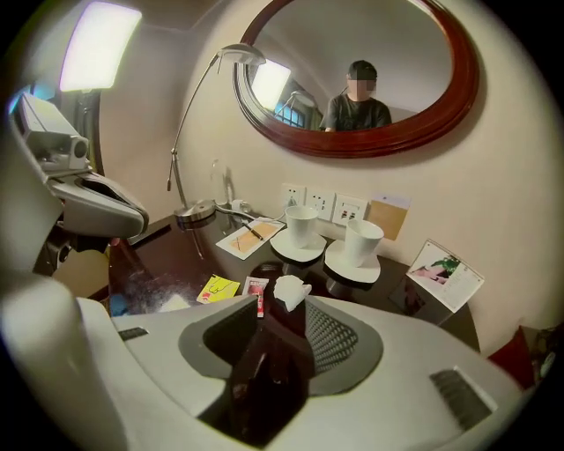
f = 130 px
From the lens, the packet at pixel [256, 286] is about 241mm away.
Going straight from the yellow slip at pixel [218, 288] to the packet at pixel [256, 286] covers 76mm.
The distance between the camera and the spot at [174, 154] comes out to 405mm.
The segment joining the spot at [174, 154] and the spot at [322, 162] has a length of 562mm.
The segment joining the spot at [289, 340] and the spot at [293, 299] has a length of 64mm.
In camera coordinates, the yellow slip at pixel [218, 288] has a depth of 234mm.
